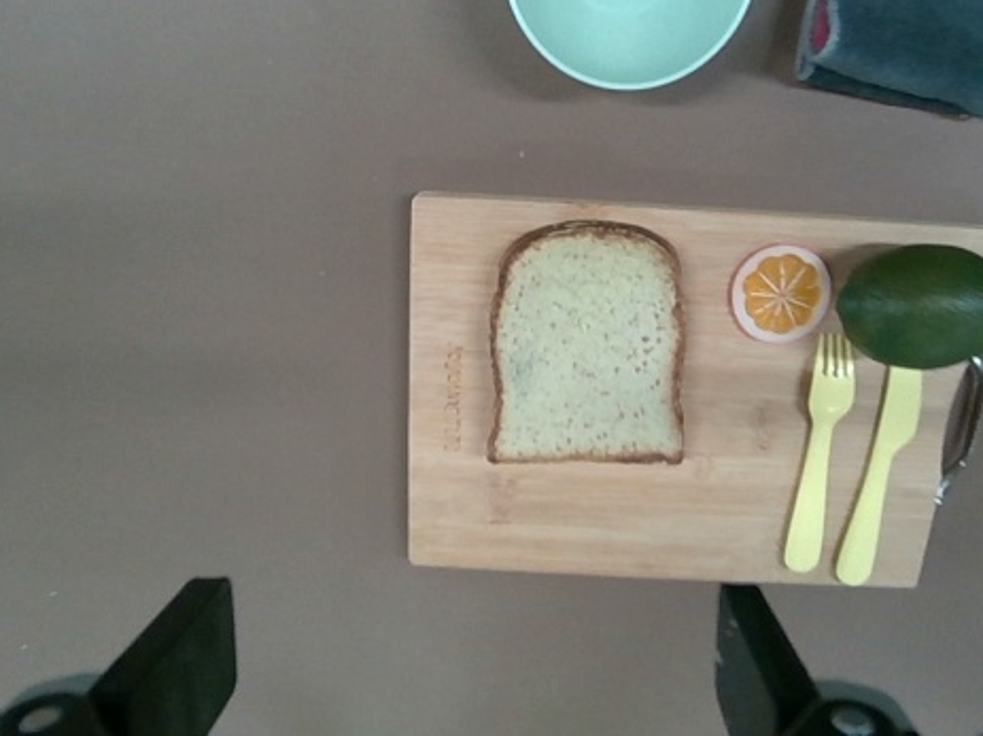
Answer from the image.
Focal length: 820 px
the yellow fork at (x=833, y=374) sideways correction ... 7.2 inches right
lateral move to align with the orange slice ... 5.9 inches right
the wooden cutting board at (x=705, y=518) lateral side vs the fingertips ... right
hand-cam up/down offset from the gripper axis to the orange slice ... 1.4 inches up
